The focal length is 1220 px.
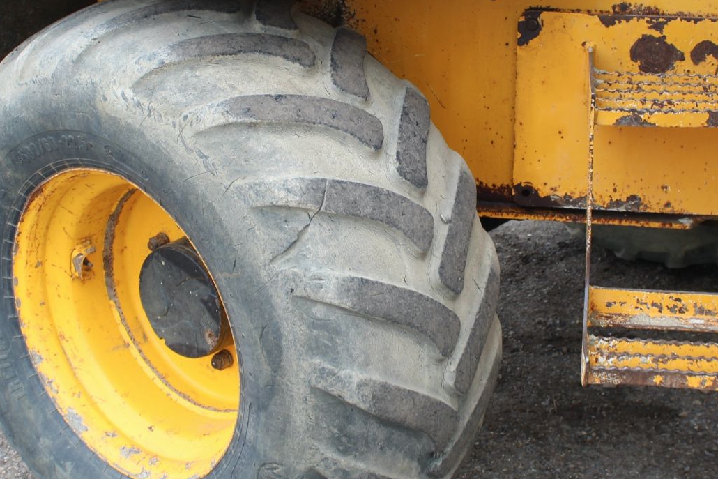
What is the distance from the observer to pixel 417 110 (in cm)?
230

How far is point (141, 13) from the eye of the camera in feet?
7.61

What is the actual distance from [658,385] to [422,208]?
21.3 inches

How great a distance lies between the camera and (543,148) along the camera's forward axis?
2500mm

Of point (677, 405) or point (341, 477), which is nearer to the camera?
point (341, 477)

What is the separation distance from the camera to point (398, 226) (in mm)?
2095

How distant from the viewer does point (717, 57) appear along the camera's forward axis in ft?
7.61

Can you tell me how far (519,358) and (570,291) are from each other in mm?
512

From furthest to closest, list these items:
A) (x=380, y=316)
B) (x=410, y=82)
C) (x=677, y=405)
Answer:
(x=677, y=405)
(x=410, y=82)
(x=380, y=316)

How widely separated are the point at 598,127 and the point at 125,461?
1225mm

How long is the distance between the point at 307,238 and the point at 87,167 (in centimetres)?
57

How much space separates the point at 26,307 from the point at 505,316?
162 cm

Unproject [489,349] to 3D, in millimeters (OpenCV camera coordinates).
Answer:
(243, 204, 2281)

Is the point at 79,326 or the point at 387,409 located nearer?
the point at 387,409

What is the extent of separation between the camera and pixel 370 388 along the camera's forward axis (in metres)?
2.06

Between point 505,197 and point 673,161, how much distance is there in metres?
0.37

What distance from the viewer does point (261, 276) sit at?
2.08 metres

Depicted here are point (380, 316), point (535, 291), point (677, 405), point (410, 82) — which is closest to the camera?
point (380, 316)

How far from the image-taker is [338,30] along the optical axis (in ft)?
7.87

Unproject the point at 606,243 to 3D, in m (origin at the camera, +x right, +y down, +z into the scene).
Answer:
(0.78, 0.01, 3.86)

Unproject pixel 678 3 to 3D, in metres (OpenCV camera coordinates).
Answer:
(0.61, -0.45, 2.31)

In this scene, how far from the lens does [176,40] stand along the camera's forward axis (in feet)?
7.21

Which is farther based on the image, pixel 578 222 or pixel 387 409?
pixel 578 222
